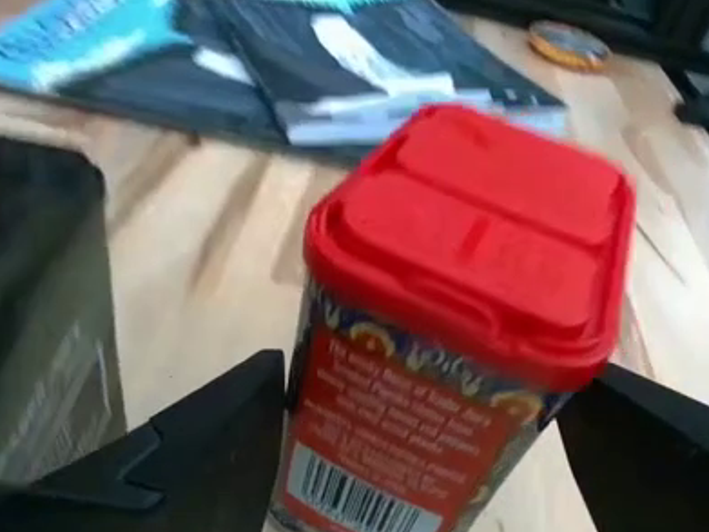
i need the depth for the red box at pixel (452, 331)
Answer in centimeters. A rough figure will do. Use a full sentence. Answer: Looking through the camera, the red box at pixel (452, 331) is about 7 cm away.
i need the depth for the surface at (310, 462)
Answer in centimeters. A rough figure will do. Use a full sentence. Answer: Looking through the camera, the surface at (310, 462) is about 11 cm away.
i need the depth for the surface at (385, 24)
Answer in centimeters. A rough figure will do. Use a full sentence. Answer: Looking through the camera, the surface at (385, 24) is about 36 cm away.
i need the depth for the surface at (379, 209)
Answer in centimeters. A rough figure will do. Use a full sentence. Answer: Looking through the camera, the surface at (379, 209) is about 8 cm away.
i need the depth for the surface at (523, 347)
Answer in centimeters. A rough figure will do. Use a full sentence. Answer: Looking through the camera, the surface at (523, 347) is about 7 cm away.
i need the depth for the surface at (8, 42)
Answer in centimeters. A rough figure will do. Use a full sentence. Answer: Looking through the camera, the surface at (8, 42) is about 27 cm away.
